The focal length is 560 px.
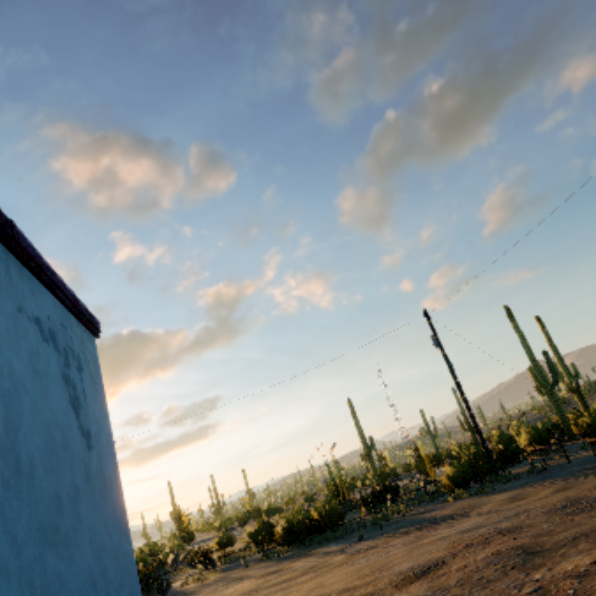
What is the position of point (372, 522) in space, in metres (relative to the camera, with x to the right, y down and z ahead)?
(3.19, 9.51, 25.42)

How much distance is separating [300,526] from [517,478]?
984cm

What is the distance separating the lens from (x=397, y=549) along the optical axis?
16.2 m

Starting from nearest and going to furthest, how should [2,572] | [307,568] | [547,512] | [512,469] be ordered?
[2,572], [547,512], [307,568], [512,469]

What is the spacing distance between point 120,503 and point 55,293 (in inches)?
108

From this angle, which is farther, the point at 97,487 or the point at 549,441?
the point at 549,441

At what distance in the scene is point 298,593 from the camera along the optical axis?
47.0 ft

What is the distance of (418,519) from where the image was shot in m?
22.7

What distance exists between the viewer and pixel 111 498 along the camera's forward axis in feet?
22.4

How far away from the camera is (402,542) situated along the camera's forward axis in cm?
1727

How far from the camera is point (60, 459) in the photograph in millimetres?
5342

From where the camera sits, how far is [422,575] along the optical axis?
1114 cm

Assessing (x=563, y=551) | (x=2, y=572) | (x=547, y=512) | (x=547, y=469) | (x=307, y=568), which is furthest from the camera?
(x=547, y=469)

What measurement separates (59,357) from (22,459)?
5.95ft

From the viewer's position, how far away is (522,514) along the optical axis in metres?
15.0

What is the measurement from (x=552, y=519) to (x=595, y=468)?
1001 cm

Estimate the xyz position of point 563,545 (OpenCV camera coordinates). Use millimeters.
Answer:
(4272, 3933, 9638)

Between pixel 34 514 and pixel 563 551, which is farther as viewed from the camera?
pixel 563 551

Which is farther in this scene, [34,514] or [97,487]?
[97,487]

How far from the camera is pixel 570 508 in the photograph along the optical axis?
1337 cm

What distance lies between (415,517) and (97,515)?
786 inches

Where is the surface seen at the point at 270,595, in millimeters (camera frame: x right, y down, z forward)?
(-760, 7853, 15971)

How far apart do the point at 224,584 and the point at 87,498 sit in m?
18.8
